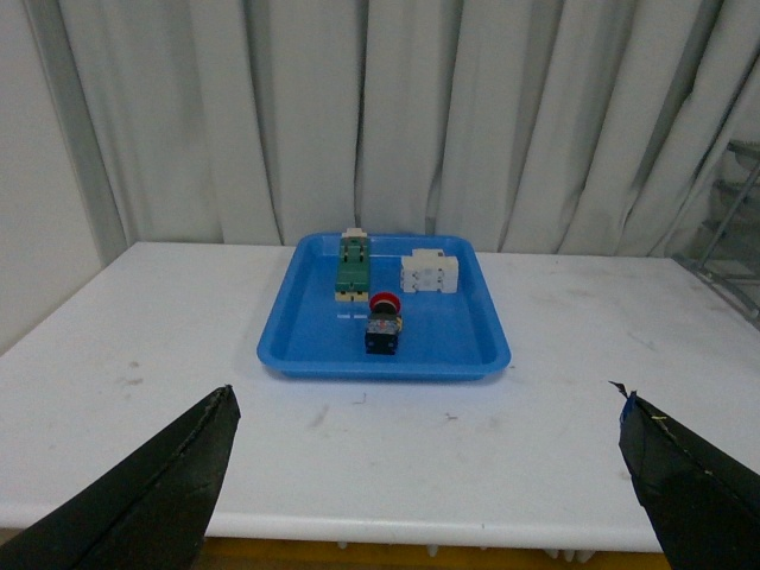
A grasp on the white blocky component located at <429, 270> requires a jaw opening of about 7 centimeters.
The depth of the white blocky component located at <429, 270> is 63 centimeters.
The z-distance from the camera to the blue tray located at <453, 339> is 55 centimeters.
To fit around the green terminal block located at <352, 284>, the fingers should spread 4 centimeters.
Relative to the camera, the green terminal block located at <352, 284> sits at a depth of 61 centimeters.
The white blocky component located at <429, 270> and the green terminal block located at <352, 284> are 10 centimeters apart.
